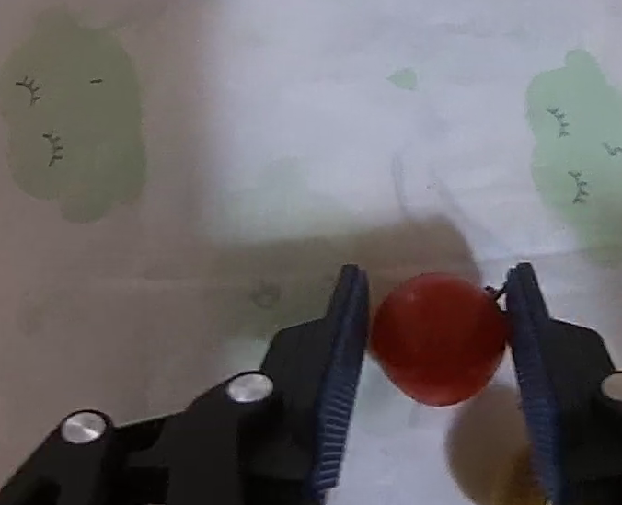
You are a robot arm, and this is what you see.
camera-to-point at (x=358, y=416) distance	126 millimetres.
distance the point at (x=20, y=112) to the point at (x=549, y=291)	155 millimetres.
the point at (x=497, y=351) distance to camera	109 millimetres.
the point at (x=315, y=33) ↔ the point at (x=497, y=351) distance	105 millimetres.
